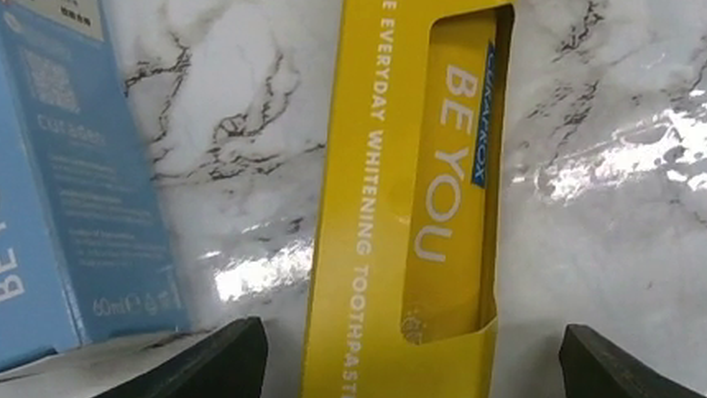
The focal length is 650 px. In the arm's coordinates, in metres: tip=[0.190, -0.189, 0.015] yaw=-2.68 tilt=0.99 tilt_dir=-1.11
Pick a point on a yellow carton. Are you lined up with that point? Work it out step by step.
Yellow carton: pixel (402, 313)
Where the gripper would land if it went straight down: (409, 343)
Gap right in the image ≈ 0.000 m
Gap up in the image ≈ 0.006 m
Image right, in the arm's axes = (cos(yaw), sin(yaw)) = (cos(-2.68), sin(-2.68)) = (-0.895, -0.445)
Image up, in the arm's axes = (-sin(yaw), cos(yaw)) = (0.445, -0.895)
Move = gap right × image right + gap up × image up = 0.000 × (-0.895, -0.445) + 0.006 × (0.445, -0.895) = (0.003, -0.005) m
New position = tip + move = (0.190, -0.189) + (0.003, -0.005) = (0.193, -0.194) m
Distance to move = √(0.003² + (-0.005)²) = 0.006 m
Lined up (within 0.02 m)? 0.006 < 0.02, so yes
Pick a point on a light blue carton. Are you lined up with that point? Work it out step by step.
Light blue carton: pixel (40, 259)
Where the gripper would land if it went straight down: (409, 343)
Gap right in the image ≈ -0.066 m
Gap up in the image ≈ 0.015 m
Image right, in the arm's axes = (cos(yaw), sin(yaw)) = (cos(-2.68), sin(-2.68)) = (-0.895, -0.445)
Image up, in the arm's axes = (-sin(yaw), cos(yaw)) = (0.445, -0.895)
Move = gap right × image right + gap up × image up = -0.066 × (-0.895, -0.445) + 0.015 × (0.445, -0.895) = (0.066, 0.016) m
New position = tip + move = (0.190, -0.189) + (0.066, 0.016) = (0.256, -0.173) m
Distance to move = √(0.066² + 0.016²) = 0.068 m
Lined up (within 0.02 m)? 0.068 ≥ 0.02, so no
